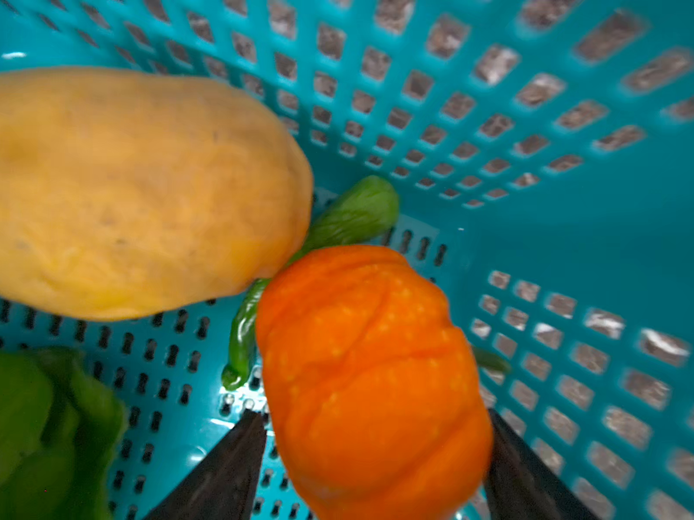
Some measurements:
The scene depth at the spot at pixel (337, 74) is 2.9 in.
The ribbed orange toy vegetable at (369, 360) sits 2.5 in from the camera.
The spot at pixel (443, 266) lies at roughly 5.2 in from the camera.
Between the spot at pixel (123, 331) and the spot at pixel (35, 485), the greater distance from the camera belongs to the spot at pixel (123, 331).
